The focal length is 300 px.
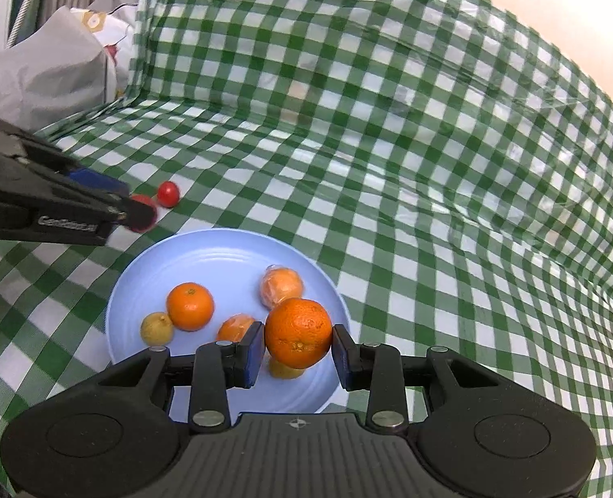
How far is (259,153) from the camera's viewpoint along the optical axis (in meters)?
0.47

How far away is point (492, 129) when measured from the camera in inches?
18.21

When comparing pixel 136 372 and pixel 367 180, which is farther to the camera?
pixel 367 180

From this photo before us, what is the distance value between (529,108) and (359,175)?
38.5 cm

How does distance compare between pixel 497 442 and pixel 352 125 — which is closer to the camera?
pixel 497 442

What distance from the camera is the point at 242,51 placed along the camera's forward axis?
481 millimetres

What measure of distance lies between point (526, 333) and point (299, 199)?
37.4cm

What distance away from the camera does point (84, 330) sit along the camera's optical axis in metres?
0.19

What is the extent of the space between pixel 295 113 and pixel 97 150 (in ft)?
1.17

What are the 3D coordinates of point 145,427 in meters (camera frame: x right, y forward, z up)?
(-0.033, 0.047, -0.036)

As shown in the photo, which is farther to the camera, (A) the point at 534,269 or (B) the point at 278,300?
(A) the point at 534,269

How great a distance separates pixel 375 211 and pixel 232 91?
363 millimetres

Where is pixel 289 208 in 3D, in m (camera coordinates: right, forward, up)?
(-0.021, 0.385, 0.052)

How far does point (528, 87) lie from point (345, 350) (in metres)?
0.62

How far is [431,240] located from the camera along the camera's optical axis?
42.4 cm

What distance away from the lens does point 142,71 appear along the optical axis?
1.562 feet

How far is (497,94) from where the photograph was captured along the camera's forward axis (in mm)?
433

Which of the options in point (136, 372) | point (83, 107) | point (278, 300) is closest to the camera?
point (136, 372)

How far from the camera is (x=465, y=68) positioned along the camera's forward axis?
43.1cm

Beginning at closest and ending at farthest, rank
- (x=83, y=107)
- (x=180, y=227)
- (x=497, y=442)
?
(x=497, y=442)
(x=180, y=227)
(x=83, y=107)

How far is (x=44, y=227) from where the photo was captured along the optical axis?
3.39 inches

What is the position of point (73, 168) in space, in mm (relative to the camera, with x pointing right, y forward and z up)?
(-149, 147, 53)

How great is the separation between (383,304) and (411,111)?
1.219 feet
